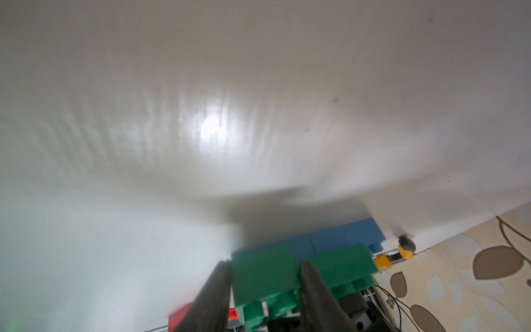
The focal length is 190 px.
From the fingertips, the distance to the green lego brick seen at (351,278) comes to 0.054 m.
